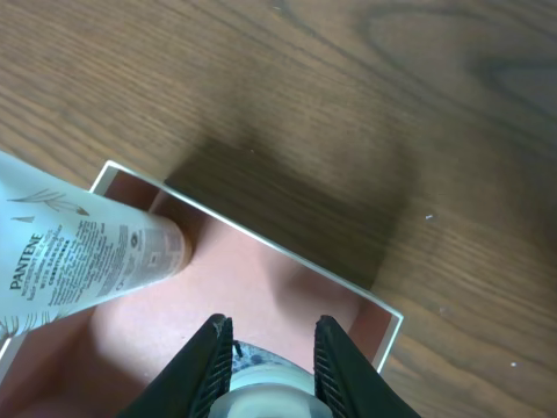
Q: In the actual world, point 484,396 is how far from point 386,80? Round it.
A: Approx. 26 centimetres.
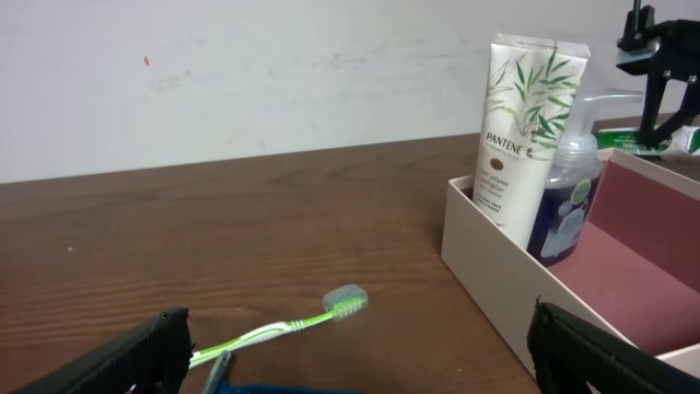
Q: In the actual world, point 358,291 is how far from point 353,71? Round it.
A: Approx. 37 centimetres.
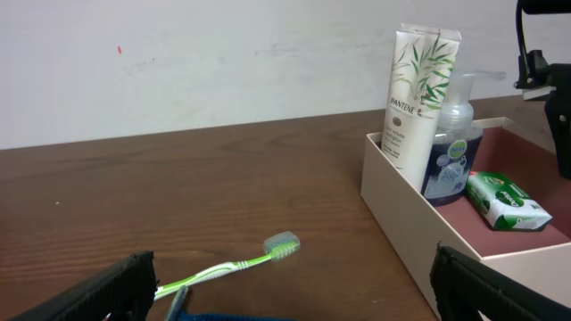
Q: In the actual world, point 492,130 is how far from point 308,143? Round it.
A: Approx. 28 centimetres.
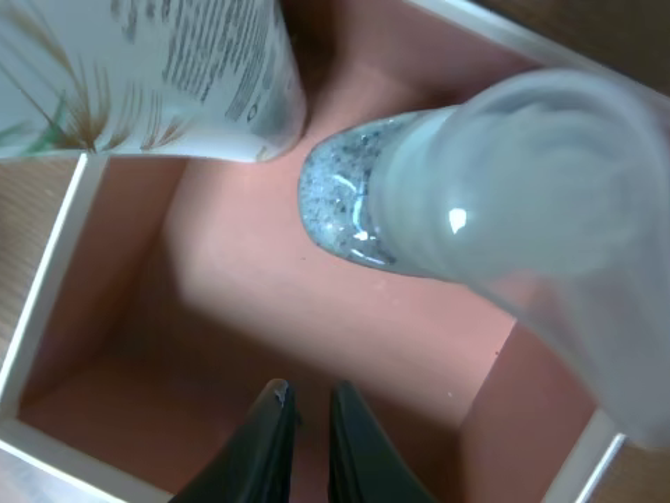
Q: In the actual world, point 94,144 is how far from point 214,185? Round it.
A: Approx. 16 centimetres.
